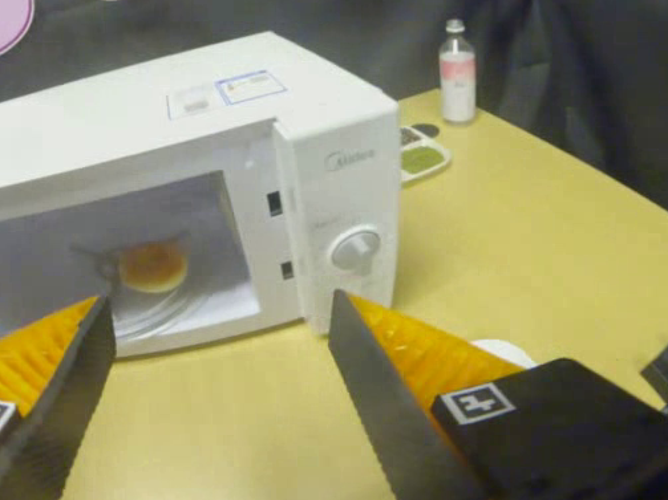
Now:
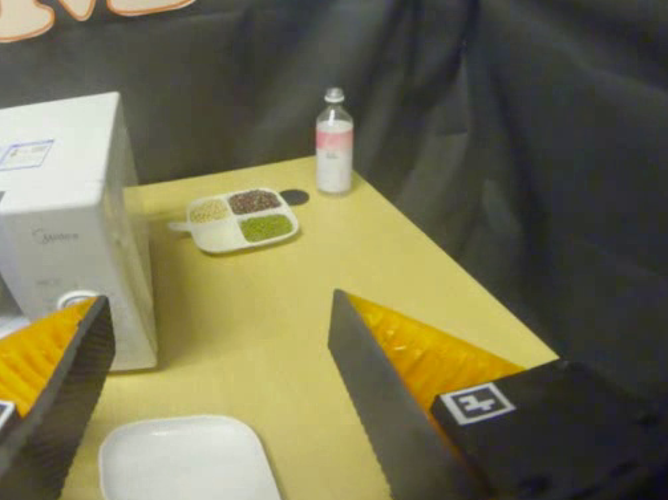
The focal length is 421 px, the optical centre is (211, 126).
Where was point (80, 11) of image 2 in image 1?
out of view
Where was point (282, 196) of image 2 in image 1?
[417, 130]
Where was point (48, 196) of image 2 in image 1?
[334, 113]
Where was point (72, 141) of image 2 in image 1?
[288, 67]
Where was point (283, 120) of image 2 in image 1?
[396, 58]
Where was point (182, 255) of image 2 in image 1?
hidden
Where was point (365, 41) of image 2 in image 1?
out of view
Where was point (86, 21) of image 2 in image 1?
out of view
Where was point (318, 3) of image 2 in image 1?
out of view
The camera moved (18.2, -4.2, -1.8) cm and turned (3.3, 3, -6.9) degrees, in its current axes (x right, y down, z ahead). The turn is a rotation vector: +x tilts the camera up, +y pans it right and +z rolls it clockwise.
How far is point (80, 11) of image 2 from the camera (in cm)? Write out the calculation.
In image 1: out of view, so can't triangulate
Estimated depth ~ 62.5 cm
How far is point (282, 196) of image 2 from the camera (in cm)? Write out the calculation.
In image 1: (417, 130)
Lens distortion: too large to triangulate
Estimated depth ~ 66.9 cm
